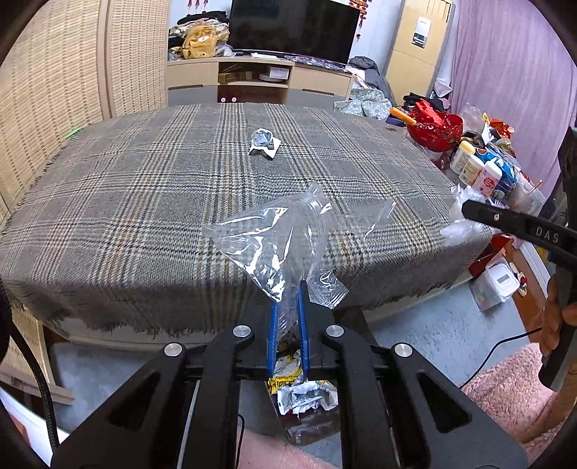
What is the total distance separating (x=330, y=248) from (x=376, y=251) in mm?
57

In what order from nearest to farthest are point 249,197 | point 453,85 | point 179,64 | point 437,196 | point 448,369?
point 249,197, point 437,196, point 448,369, point 179,64, point 453,85

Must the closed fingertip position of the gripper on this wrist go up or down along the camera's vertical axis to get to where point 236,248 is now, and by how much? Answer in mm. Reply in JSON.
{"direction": "up", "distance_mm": 25}

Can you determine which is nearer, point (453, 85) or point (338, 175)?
point (338, 175)

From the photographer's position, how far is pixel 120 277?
16.6 centimetres

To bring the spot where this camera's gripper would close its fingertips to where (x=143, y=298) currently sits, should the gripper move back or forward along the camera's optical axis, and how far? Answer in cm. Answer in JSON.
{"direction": "forward", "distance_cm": 5.4}

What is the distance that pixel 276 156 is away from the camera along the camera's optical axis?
34.7cm

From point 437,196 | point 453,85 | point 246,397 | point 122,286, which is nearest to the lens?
point 122,286

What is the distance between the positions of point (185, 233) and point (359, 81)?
1925 millimetres

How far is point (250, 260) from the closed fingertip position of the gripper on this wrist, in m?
0.032

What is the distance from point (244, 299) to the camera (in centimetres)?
22.3

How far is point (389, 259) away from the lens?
0.243 m

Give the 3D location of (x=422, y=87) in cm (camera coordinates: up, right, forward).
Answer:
(128.4, 117.6, 139.4)

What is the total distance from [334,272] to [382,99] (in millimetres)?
1833

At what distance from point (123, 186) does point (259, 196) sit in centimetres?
20.2

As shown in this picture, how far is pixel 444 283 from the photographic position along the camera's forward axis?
41.5 cm

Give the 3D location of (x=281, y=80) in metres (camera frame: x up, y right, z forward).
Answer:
(1.115, -0.057, 1.360)

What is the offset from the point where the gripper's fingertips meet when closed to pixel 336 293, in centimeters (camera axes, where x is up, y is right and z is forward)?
(-0.3, 3.0, 0.3)

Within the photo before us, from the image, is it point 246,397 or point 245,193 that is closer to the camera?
point 245,193

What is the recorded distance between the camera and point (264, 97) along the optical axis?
148.1 centimetres

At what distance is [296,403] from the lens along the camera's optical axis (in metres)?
0.362

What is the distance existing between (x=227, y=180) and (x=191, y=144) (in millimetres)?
138

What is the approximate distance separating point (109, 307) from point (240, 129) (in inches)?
15.19

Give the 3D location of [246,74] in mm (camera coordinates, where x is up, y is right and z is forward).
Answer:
(1168, -318, 1318)

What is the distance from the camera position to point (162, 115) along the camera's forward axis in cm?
43.6

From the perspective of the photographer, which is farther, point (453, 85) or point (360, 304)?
point (453, 85)

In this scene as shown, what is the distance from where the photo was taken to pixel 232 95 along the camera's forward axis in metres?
1.400
